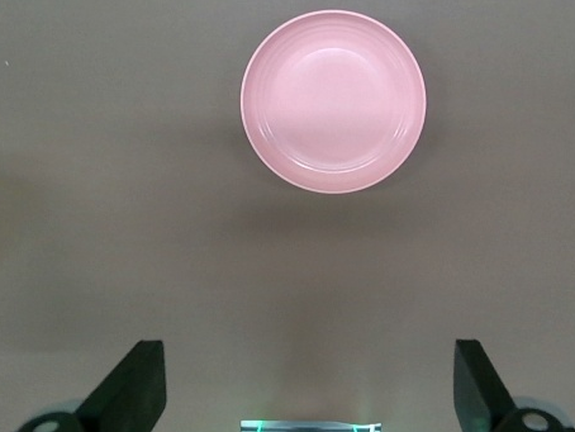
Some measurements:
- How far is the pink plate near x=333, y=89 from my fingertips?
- Approx. 406 mm.
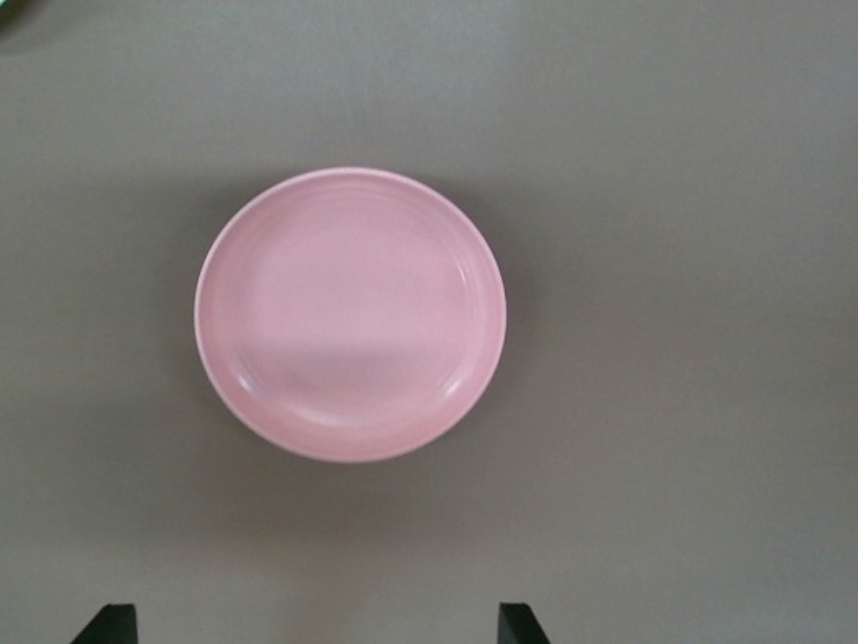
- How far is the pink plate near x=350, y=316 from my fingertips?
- Approx. 270 mm.
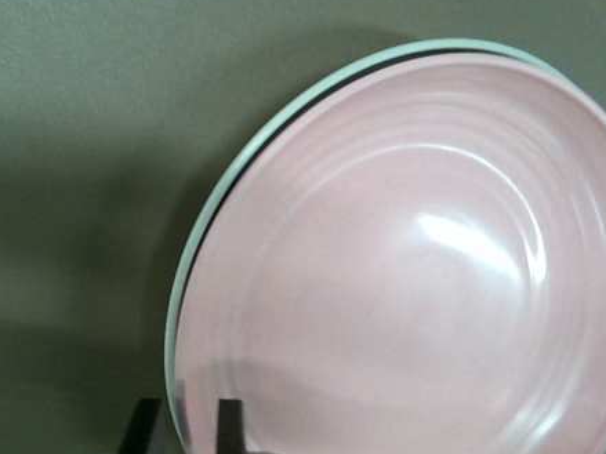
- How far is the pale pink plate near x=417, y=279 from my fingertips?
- Approx. 99 mm.
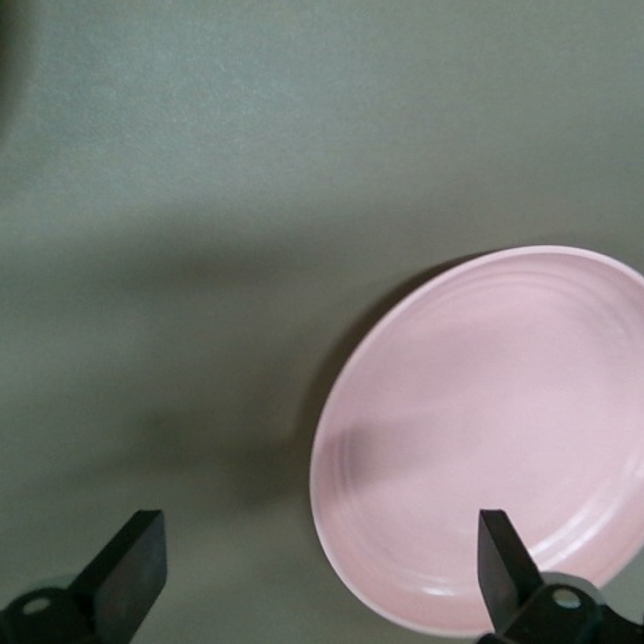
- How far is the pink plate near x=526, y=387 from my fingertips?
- Approx. 141 mm.
